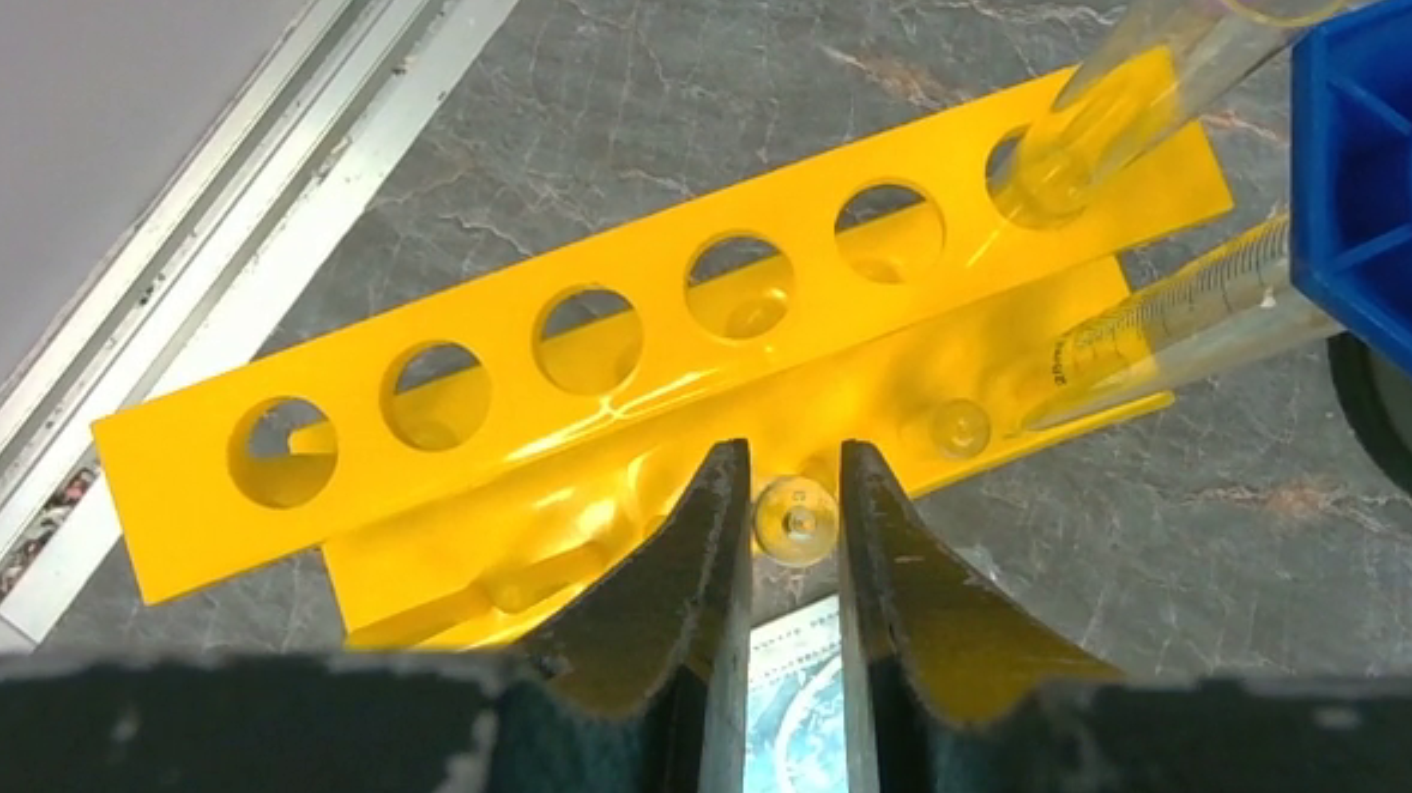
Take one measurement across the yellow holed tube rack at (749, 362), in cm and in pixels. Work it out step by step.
Real span ≈ 22.6 cm
Edge pixels: (140, 586), (1225, 196)
Span in pixels = √((1225 - 140)² + (586 - 196)²) = 1153 px
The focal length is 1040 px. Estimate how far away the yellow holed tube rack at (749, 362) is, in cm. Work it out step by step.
Distance = focal length · real span / span in pixels = 1040 · 22.6 / 1153 = 20.4 cm
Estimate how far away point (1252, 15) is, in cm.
11.5
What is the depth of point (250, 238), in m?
0.31
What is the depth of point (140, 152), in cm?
31.7
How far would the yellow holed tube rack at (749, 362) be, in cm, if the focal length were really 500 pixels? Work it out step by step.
Distance = focal length · real span / span in pixels = 500 · 22.6 / 1153 = 9.8 cm
